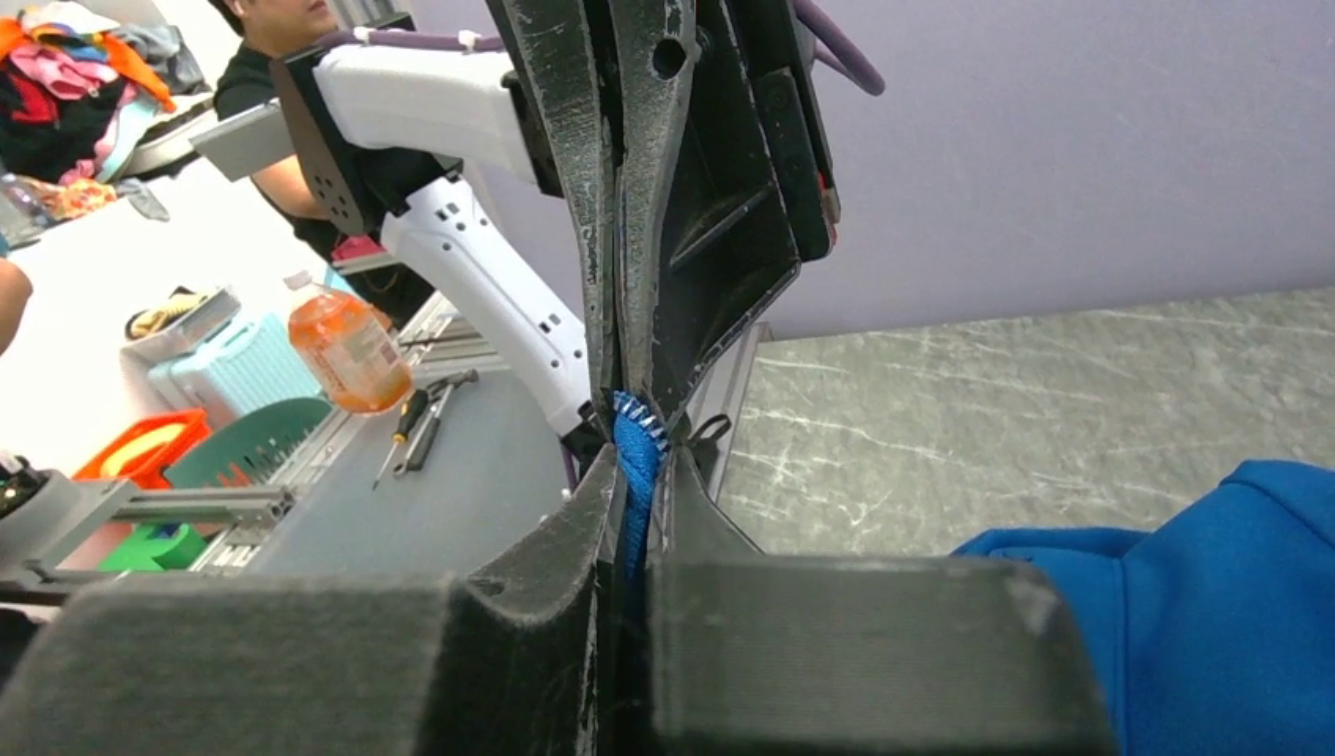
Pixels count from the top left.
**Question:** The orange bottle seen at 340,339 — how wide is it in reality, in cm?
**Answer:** 10 cm

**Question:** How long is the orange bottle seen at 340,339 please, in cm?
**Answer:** 20 cm

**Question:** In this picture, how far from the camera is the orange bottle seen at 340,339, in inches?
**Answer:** 32 in

